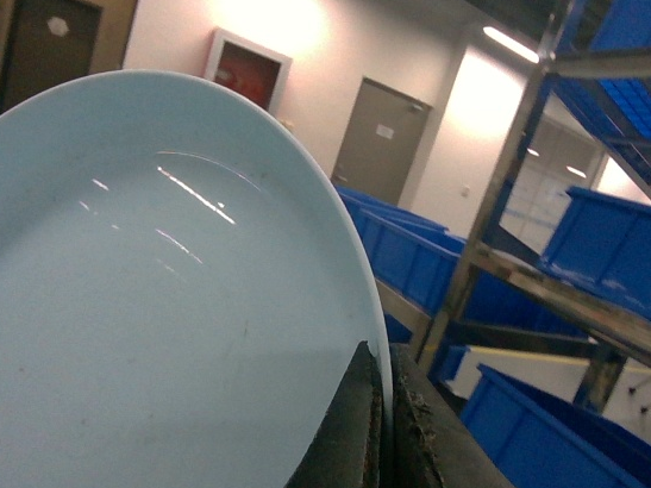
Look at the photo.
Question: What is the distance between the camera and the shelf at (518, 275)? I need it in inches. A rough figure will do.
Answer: Somewhere near 38 inches.

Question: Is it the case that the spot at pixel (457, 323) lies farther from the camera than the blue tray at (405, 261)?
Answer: no

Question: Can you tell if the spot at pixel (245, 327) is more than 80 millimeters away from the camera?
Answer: yes

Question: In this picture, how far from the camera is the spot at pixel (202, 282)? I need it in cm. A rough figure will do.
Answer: It's about 13 centimeters away.

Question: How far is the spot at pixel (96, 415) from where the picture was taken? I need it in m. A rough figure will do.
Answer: The depth is 0.13 meters.

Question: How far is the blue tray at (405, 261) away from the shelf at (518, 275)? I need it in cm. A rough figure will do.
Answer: Roughly 46 centimeters in a straight line.

